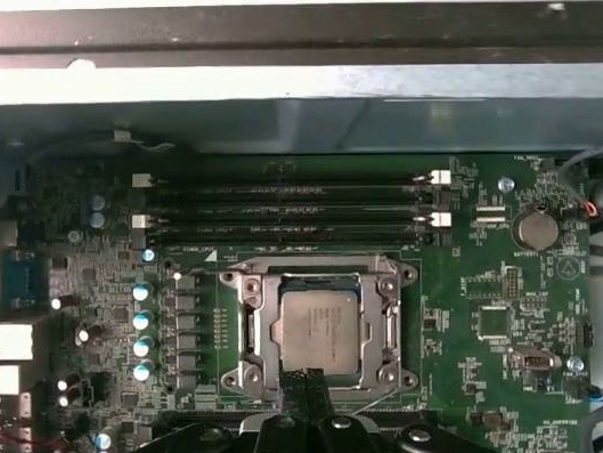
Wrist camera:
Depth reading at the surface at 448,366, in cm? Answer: approximately 24.3 cm
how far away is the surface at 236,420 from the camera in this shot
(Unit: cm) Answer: approximately 23.5 cm
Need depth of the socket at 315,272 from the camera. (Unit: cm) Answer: approximately 23.6 cm
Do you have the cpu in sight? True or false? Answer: true
